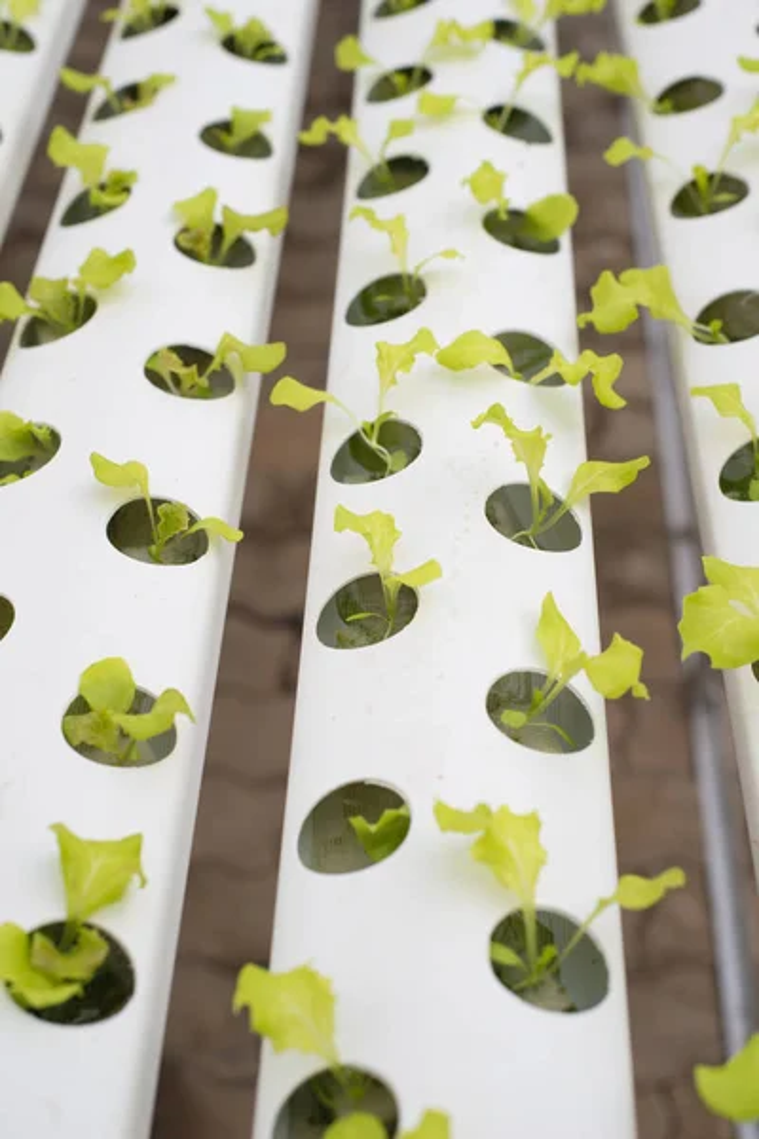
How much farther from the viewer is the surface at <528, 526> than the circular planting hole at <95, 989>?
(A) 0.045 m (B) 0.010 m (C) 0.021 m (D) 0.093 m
(D)

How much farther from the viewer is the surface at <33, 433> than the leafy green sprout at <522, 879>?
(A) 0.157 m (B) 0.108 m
(B)

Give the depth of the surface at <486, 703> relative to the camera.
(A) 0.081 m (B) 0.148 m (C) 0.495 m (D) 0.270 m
(C)

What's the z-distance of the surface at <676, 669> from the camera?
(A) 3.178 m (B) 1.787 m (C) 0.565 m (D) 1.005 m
(C)

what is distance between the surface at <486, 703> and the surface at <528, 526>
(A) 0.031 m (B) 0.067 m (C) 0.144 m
(B)

